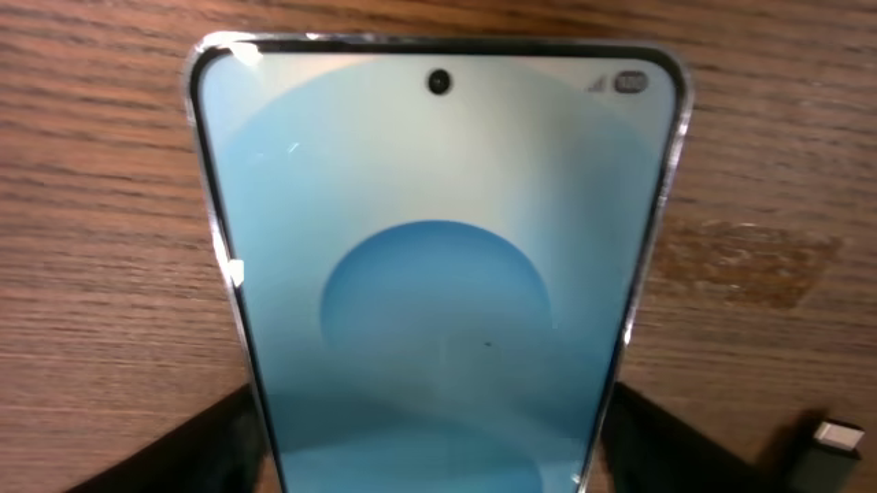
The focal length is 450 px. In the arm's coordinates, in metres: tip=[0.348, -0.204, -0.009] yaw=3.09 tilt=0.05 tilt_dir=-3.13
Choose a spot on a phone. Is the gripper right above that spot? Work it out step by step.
Phone: at (440, 170)
Going straight down, the gripper lands at: (434, 405)
Gap right in the image ≈ 0.000 m
Gap up in the image ≈ 0.053 m
Image right, in the arm's axes = (cos(yaw), sin(yaw)) = (cos(3.09), sin(3.09)) = (-0.999, 0.052)
Image up, in the arm's axes = (-sin(yaw), cos(yaw)) = (-0.052, -0.999)
Move = gap right * image right + gap up * image up = 0.000 * (-0.999, 0.052) + 0.053 * (-0.052, -0.999) = (-0.003, -0.053) m
New position = tip + move = (0.348, -0.204) + (-0.003, -0.053) = (0.345, -0.257) m
Length of the move = sqrt((-0.003)^2 + (-0.053)^2) = 0.053 m
Lined up (within 0.02 m)? 0.053 >= 0.02, so no
